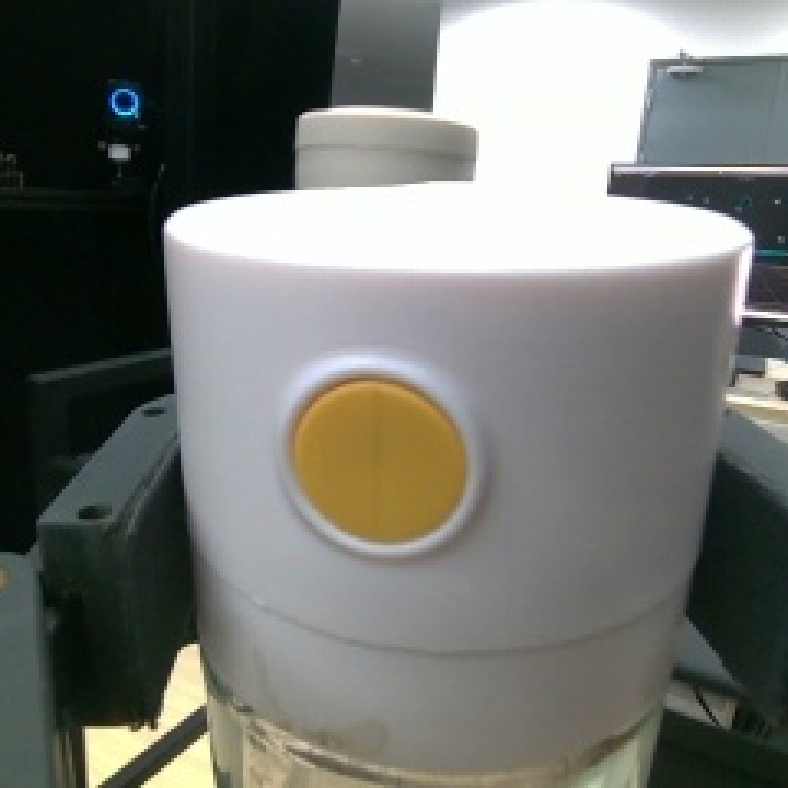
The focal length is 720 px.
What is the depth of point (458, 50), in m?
3.650
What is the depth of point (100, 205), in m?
1.463
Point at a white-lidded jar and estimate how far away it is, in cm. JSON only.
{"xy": [454, 339], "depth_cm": 5.7}
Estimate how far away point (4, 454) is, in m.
1.407
